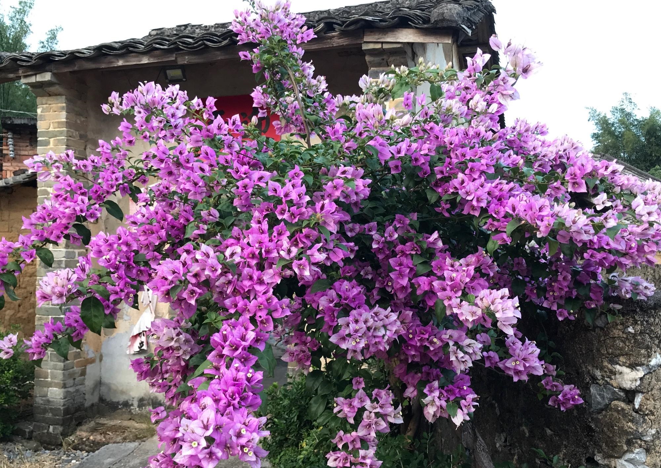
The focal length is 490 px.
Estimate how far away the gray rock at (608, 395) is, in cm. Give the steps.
Edge pixels: (587, 398), (625, 398)
True span ~ 18.4 cm
Span in the image = 625 - 587 = 38 px
Distance = focal length * true span / span in the image = 490 * 18.4 / 38 = 237.3 cm
